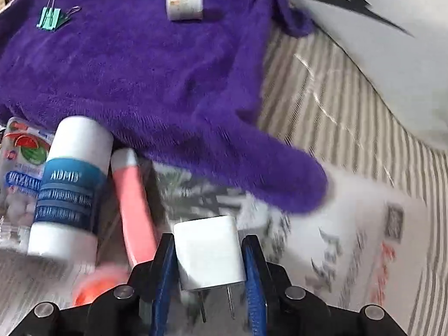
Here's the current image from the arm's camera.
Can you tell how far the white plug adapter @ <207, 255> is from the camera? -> 9.7cm
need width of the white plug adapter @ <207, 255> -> 2.5cm
